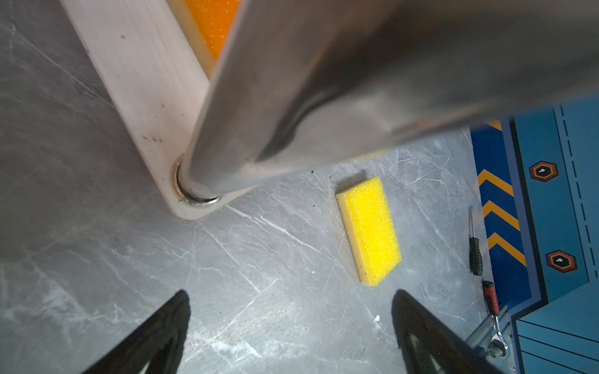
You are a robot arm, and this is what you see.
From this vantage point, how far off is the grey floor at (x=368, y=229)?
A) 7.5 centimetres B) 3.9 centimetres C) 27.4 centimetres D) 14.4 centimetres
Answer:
C
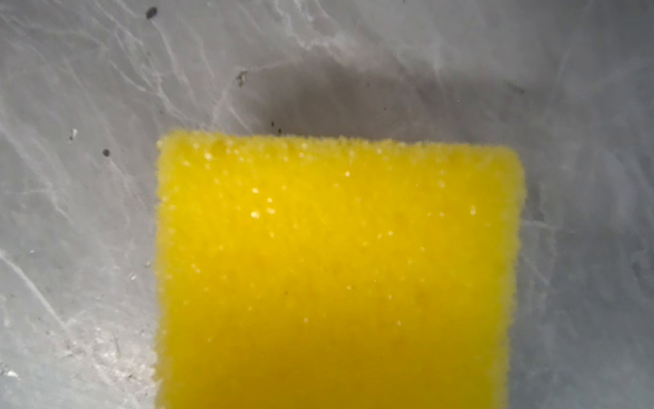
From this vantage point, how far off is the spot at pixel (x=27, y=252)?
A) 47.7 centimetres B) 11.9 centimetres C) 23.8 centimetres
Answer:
B
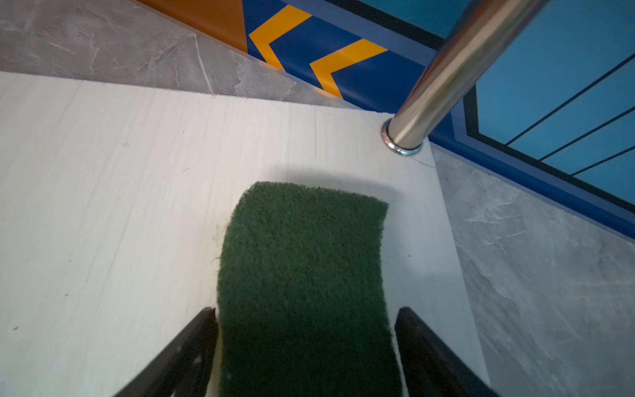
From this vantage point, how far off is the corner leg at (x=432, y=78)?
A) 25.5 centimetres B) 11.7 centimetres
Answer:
B
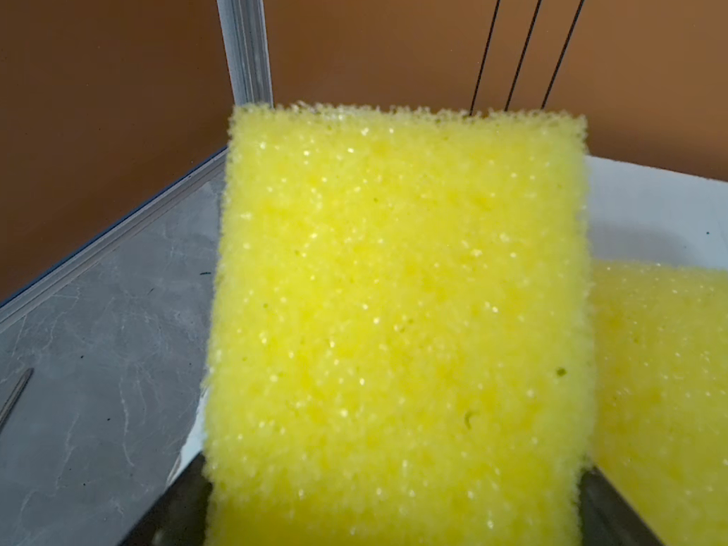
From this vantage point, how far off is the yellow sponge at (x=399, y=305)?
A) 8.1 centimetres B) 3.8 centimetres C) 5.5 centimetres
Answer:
A
